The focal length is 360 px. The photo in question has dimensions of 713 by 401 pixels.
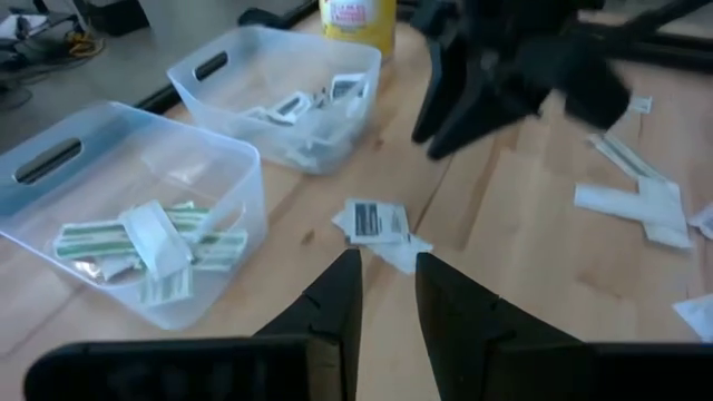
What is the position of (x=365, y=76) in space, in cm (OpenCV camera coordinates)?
(0.6, -12.8, 36.1)

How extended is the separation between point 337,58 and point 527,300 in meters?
0.32

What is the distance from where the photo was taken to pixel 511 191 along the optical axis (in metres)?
0.35

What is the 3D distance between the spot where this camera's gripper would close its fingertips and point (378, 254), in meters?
0.20

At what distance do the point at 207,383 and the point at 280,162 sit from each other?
365 millimetres

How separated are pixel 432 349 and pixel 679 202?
0.38 metres

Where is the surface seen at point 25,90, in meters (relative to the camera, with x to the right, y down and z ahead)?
(-2.058, -0.695, 2.198)

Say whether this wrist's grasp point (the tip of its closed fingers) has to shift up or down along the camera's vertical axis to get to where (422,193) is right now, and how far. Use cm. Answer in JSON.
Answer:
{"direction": "up", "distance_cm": 2.9}

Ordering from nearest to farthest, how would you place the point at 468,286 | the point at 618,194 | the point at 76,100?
the point at 468,286 < the point at 618,194 < the point at 76,100

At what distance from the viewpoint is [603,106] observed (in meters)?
0.18

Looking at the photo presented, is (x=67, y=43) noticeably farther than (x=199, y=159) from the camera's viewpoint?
Yes

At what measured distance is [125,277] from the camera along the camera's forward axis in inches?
11.55

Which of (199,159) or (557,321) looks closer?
(557,321)

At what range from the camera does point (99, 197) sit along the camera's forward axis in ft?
1.19

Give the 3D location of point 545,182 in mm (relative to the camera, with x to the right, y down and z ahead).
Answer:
(186, -22, 360)

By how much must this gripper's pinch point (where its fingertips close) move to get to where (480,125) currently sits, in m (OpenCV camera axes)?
(0.074, -0.074, 0.141)

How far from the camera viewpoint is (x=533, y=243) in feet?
1.02

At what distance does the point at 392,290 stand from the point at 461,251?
71 millimetres

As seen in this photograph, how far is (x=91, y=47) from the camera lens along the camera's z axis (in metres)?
2.56

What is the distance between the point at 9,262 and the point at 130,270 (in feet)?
0.38

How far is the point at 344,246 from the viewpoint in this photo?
313 millimetres

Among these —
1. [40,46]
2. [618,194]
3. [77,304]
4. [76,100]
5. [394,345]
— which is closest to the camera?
[394,345]

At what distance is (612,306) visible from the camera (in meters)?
0.27

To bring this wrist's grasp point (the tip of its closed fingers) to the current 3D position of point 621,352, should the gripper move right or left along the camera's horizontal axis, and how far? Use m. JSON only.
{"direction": "right", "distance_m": 0.016}

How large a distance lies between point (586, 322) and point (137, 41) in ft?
10.60

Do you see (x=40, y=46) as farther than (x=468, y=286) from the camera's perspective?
Yes

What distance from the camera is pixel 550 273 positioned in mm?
290
